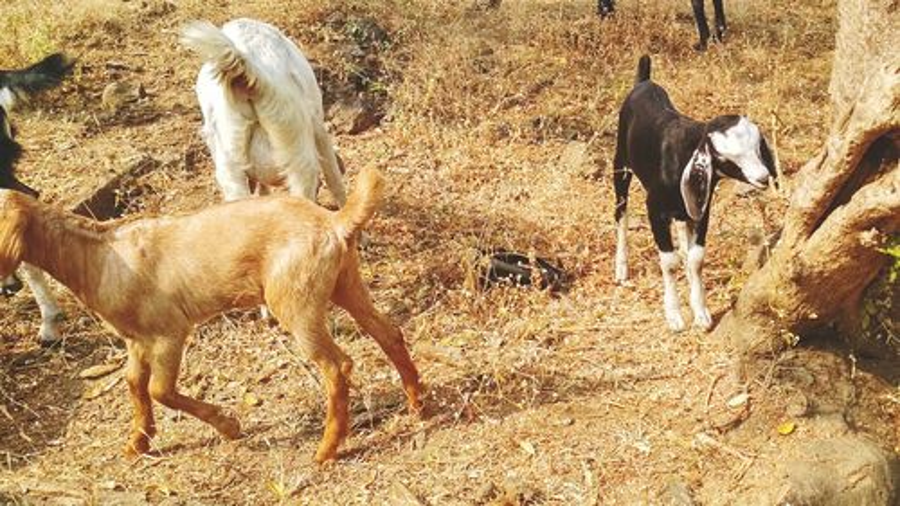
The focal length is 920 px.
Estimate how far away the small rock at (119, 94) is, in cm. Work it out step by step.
Edge pixels: (100, 96), (137, 96)
Actual size: about 32.7 cm
Size in pixels = 137 - 100 = 37 px
Depth = focal length * actual size / size in pixels = 920 * 32.7 / 37 = 813.1 cm
